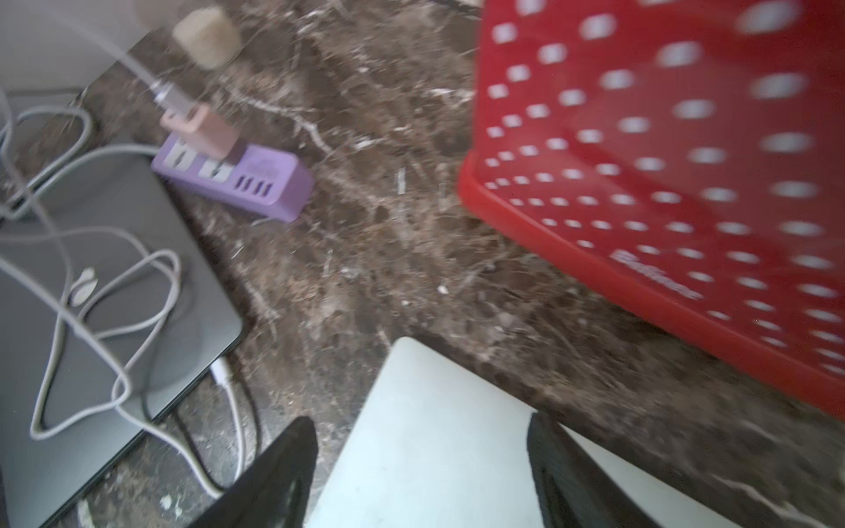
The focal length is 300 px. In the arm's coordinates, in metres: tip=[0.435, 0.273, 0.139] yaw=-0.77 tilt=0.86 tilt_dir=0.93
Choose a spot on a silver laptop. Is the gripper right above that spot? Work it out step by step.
Silver laptop: at (435, 456)
Where the gripper would land: (445, 410)
Gap right in the image ≈ -0.007 m
Gap up in the image ≈ -0.024 m
Image right, in the arm's axes = (cos(yaw), sin(yaw)) = (cos(-0.77), sin(-0.77)) = (0.718, -0.696)
Image up, in the arm's axes = (-sin(yaw), cos(yaw)) = (0.696, 0.718)
Move = gap right × image right + gap up × image up = -0.007 × (0.718, -0.696) + (-0.024) × (0.696, 0.718) = (-0.022, -0.012) m
Target = tip + move = (0.435, 0.273) + (-0.022, -0.012) = (0.413, 0.261) m
Distance to move = √((-0.022)² + (-0.012)²) = 0.025 m
Lined up (within 0.02 m)? 0.025 ≥ 0.02, so no
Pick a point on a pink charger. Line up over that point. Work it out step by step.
Pink charger: at (206, 130)
Where the gripper would land: (445, 410)
Gap right in the image ≈ -0.184 m
Gap up in the image ≈ 0.190 m
Image right, in the arm's axes = (cos(yaw), sin(yaw)) = (cos(-0.77), sin(-0.77)) = (0.718, -0.696)
Image up, in the arm's axes = (-sin(yaw), cos(yaw)) = (0.696, 0.718)
Move = gap right × image right + gap up × image up = -0.184 × (0.718, -0.696) + 0.190 × (0.696, 0.718) = (0.000, 0.264) m
Target = tip + move = (0.435, 0.273) + (0.000, 0.264) = (0.435, 0.537) m
Distance to move = √(0.000² + 0.264²) = 0.264 m
Lined up before the move (within 0.02 m)? 0.264 ≥ 0.02, so no
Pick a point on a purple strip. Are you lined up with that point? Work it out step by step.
Purple strip: at (270, 187)
Where the gripper would land: (445, 410)
Gap right in the image ≈ -0.148 m
Gap up in the image ≈ 0.163 m
Image right, in the arm's axes = (cos(yaw), sin(yaw)) = (cos(-0.77), sin(-0.77)) = (0.718, -0.696)
Image up, in the arm's axes = (-sin(yaw), cos(yaw)) = (0.696, 0.718)
Move = gap right × image right + gap up × image up = -0.148 × (0.718, -0.696) + 0.163 × (0.696, 0.718) = (0.007, 0.220) m
Target = tip + move = (0.435, 0.273) + (0.007, 0.220) = (0.442, 0.493) m
Distance to move = √(0.007² + 0.220²) = 0.220 m
Lined up (within 0.02 m)? 0.220 ≥ 0.02, so no
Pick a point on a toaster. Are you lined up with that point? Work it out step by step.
Toaster: at (663, 159)
Where the gripper would land: (445, 410)
Gap right in the image ≈ 0.090 m
Gap up in the image ≈ 0.087 m
Image right, in the arm's axes = (cos(yaw), sin(yaw)) = (cos(-0.77), sin(-0.77)) = (0.718, -0.696)
Image up, in the arm's axes = (-sin(yaw), cos(yaw)) = (0.696, 0.718)
Move = gap right × image right + gap up × image up = 0.090 × (0.718, -0.696) + 0.087 × (0.696, 0.718) = (0.125, 0.000) m
Target = tip + move = (0.435, 0.273) + (0.125, 0.000) = (0.560, 0.273) m
Distance to move = √(0.125² + 0.000²) = 0.125 m
Lined up (within 0.02 m)? 0.125 ≥ 0.02, so no
